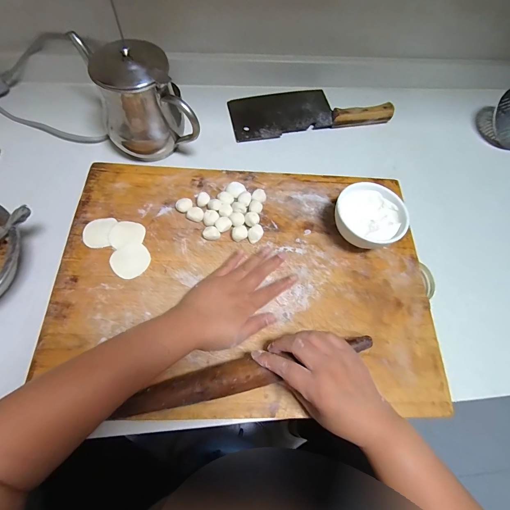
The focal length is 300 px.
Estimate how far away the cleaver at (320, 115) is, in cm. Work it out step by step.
Endpoints: (232, 126), (391, 103)
Real span ≈ 30.9 cm
Span in pixels = sqrt((391 - 232)^2 + (126 - 103)^2) = 161 px
Depth = focal length * real span / span in pixels = 300 * 30.9 / 161 = 57.6 cm
